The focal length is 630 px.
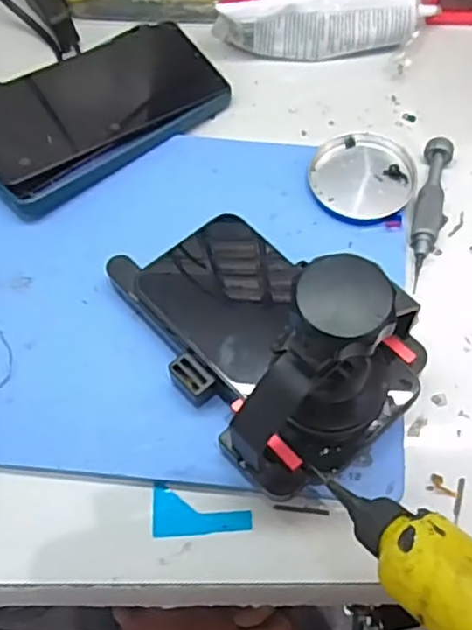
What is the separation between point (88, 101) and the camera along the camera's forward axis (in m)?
0.784

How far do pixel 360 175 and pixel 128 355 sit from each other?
179 millimetres

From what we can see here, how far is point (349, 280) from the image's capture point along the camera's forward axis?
0.762ft

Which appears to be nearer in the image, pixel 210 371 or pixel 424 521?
pixel 424 521

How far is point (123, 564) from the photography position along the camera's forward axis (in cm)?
29.7

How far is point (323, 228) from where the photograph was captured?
37.7cm

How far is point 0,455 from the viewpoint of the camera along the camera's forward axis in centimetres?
32.0

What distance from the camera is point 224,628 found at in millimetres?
436

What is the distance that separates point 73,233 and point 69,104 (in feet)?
1.496

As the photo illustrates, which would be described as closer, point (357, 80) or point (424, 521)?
point (424, 521)

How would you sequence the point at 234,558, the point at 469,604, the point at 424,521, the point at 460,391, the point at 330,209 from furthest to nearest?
the point at 330,209 → the point at 460,391 → the point at 234,558 → the point at 424,521 → the point at 469,604

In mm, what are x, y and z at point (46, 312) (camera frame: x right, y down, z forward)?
(-104, 0, 359)

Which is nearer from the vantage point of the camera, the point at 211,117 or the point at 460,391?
the point at 460,391

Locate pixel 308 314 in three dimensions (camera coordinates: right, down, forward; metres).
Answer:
(0.026, 0.000, 0.227)

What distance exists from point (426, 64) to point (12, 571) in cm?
40.7

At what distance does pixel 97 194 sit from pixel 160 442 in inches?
6.39

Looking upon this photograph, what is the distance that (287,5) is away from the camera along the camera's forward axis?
0.427 meters

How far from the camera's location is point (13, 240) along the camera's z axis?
1.255 feet

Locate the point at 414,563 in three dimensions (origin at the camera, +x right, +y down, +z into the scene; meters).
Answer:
(0.062, 0.086, 0.210)

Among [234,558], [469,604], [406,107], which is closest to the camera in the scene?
[469,604]

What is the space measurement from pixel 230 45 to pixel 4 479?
32.8cm

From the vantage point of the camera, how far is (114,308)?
35.7 centimetres

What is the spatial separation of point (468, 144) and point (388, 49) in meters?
0.094
